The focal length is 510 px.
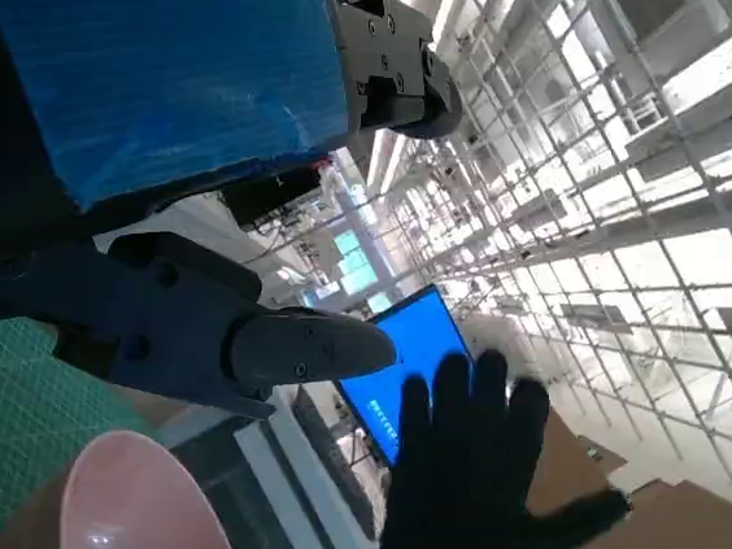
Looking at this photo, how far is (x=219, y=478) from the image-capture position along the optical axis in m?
1.35

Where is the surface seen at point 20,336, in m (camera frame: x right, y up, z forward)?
(-0.310, -0.056, 0.448)

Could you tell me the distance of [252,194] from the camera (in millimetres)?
1860

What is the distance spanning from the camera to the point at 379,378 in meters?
1.27

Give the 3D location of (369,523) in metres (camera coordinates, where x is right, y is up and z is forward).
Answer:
(0.008, -0.624, 1.258)

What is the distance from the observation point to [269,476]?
3.666 ft

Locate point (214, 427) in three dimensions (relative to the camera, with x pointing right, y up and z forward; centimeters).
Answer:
(-40.1, -40.6, 133.5)

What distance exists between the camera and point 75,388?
0.49 metres

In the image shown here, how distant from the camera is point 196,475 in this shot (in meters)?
1.35

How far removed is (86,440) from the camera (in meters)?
0.46

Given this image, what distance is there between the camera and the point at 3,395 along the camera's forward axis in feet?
1.28

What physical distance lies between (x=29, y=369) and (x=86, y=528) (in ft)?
0.59

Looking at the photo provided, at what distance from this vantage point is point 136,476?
34.9 centimetres
